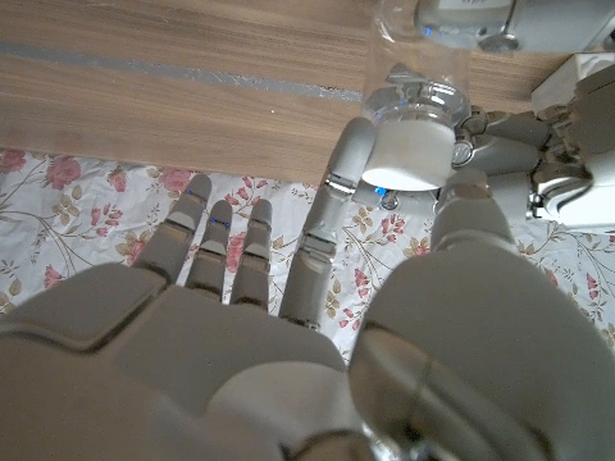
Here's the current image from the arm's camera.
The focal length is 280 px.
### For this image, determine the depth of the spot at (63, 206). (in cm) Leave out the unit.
47.7

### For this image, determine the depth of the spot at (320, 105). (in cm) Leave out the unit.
36.6

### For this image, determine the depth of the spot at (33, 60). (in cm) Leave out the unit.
28.6

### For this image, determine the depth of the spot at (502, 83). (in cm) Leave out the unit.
34.0

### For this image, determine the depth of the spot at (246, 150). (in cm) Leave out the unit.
47.2

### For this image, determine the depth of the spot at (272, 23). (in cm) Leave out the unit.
26.1

